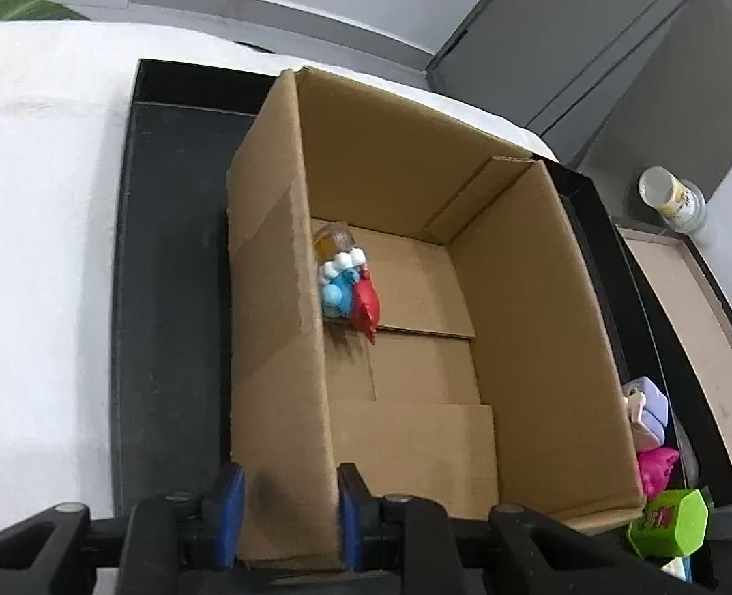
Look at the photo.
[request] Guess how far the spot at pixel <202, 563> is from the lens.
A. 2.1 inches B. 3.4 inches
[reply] B.
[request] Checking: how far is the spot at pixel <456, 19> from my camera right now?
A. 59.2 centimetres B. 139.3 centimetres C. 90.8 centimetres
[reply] B.
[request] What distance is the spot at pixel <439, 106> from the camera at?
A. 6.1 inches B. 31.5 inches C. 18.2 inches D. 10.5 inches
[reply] C.
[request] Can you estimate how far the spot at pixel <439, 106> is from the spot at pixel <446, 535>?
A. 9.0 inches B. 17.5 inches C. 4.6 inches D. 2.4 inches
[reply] B.
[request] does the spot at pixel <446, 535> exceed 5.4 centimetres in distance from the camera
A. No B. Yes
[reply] B.
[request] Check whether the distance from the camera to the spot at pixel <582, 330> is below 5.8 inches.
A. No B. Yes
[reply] A.
